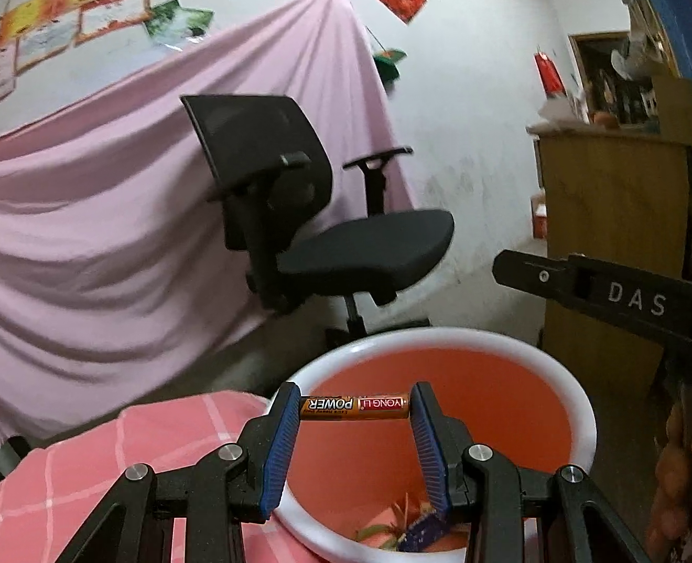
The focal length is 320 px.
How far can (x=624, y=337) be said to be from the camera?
1.853ft

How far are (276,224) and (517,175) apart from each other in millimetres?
1638

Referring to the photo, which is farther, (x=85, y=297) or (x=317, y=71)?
(x=317, y=71)

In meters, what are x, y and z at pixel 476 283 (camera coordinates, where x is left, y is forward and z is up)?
(-0.664, 1.544, 0.000)

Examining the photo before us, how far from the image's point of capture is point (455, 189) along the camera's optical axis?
149.4 cm

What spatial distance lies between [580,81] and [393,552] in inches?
156.77

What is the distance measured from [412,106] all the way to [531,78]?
1.43 meters

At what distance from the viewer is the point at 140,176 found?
776 millimetres

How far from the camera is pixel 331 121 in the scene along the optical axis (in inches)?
41.40

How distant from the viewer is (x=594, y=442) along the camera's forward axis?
151 millimetres

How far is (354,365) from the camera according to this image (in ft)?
1.10

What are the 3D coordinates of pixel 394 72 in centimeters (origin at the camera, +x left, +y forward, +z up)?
(-19.4, 112.7, 87.5)

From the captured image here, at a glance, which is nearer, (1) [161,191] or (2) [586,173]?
(2) [586,173]

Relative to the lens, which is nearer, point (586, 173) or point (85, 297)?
point (586, 173)

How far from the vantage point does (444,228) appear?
2.422 ft

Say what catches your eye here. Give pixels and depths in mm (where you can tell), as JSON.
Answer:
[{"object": "pink sheet", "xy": [62, 244]}, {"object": "pink checked tablecloth", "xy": [88, 480]}, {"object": "orange bin", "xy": [507, 375], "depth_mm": 293}, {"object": "wooden cabinet", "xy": [612, 192], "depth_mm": 518}, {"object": "black office chair", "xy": [359, 251], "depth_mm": 634}, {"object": "orange battery", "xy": [354, 408], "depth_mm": 106}]

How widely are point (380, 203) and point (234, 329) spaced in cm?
61.6

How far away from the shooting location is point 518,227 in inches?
73.05
